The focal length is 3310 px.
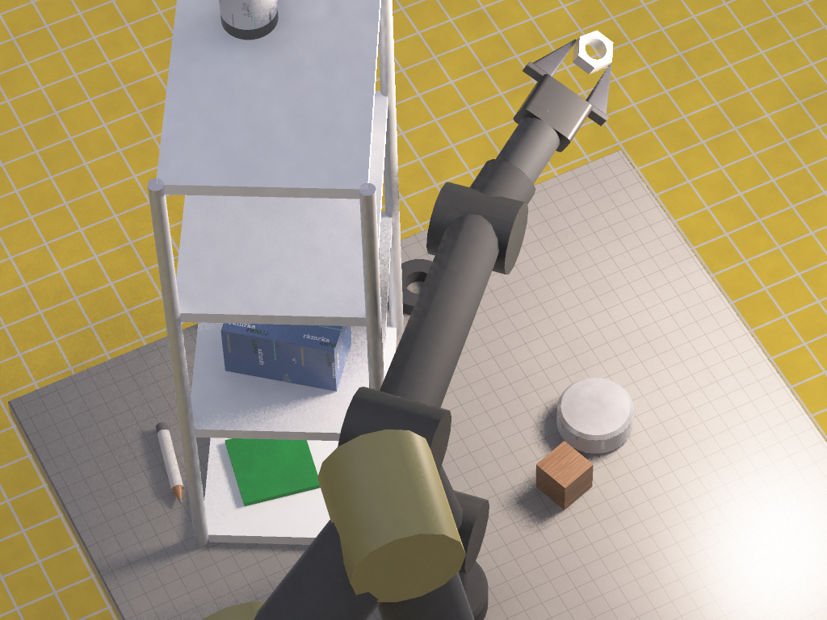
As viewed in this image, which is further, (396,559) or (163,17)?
(163,17)

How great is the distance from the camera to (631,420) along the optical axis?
3.678 metres

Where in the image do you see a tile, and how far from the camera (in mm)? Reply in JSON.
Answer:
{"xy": [271, 468], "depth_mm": 3657}

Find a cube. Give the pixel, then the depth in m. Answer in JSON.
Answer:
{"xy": [564, 475], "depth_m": 3.616}

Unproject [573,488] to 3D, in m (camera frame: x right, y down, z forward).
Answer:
(0.174, 0.196, 3.624)

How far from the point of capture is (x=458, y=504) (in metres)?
3.374

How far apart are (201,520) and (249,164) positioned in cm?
58.0

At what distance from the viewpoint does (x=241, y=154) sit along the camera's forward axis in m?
3.141

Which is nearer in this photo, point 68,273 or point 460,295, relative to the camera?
point 460,295

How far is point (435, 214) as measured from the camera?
11.376 feet

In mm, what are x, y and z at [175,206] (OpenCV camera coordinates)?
(-350, -153, 4869)

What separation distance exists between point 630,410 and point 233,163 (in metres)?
0.726

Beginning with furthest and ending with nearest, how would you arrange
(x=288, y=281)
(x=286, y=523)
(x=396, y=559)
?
(x=286, y=523) → (x=288, y=281) → (x=396, y=559)

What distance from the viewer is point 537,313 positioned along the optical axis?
3.802m

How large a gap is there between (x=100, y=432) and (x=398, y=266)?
38.4 centimetres

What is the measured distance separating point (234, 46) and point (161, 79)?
1.807 metres

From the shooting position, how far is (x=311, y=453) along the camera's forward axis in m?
3.675

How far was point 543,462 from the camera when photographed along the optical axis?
11.900 ft

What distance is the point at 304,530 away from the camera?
3615 millimetres
